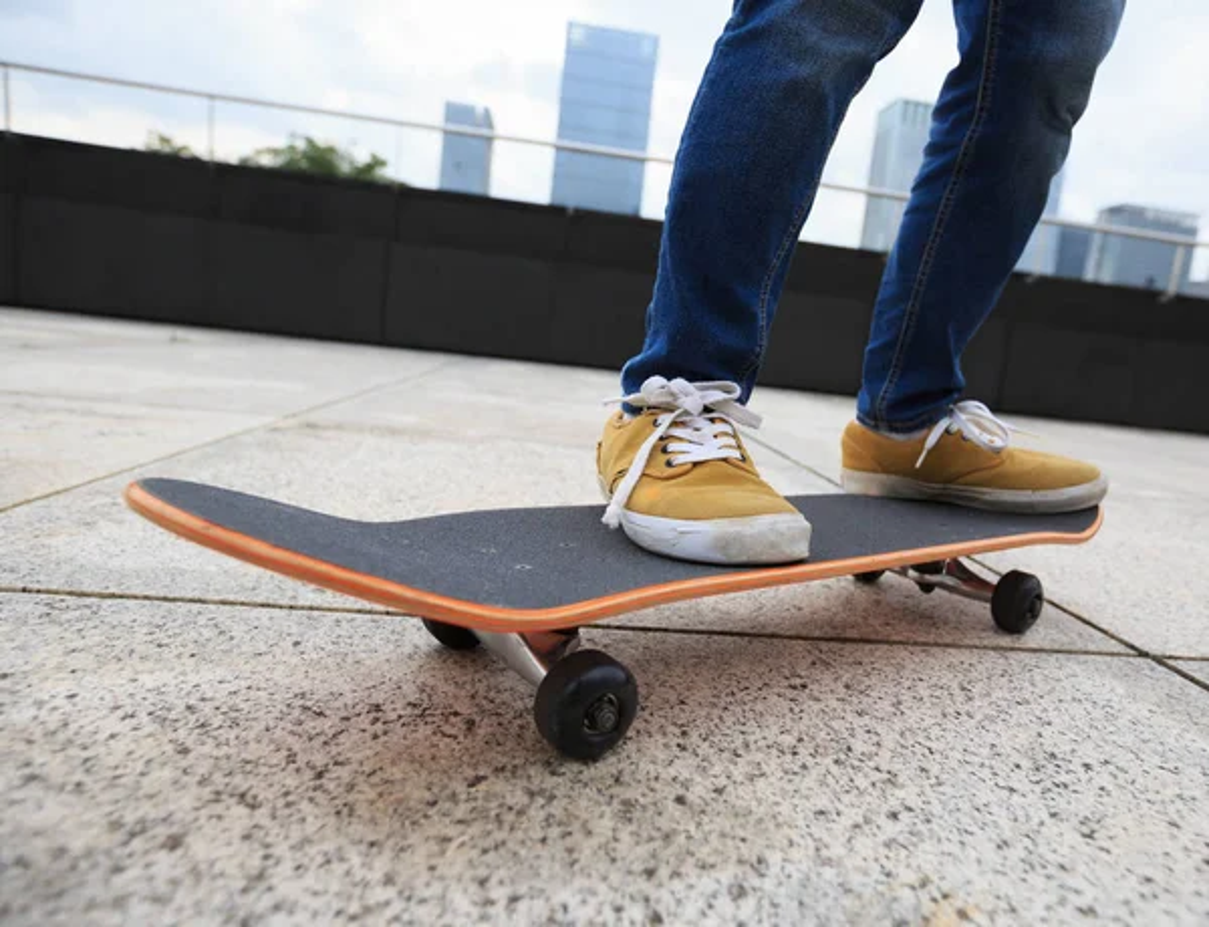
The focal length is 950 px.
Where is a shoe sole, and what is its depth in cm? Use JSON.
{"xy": [976, 494], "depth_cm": 98.5}
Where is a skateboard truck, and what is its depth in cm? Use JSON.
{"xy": [561, 684], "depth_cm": 56.7}
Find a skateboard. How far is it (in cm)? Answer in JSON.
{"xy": [593, 577], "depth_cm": 65.3}
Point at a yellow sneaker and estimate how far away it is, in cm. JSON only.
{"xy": [968, 466], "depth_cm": 97.9}
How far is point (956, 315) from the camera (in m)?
0.981
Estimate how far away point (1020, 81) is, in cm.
89.8
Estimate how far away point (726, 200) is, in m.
0.765
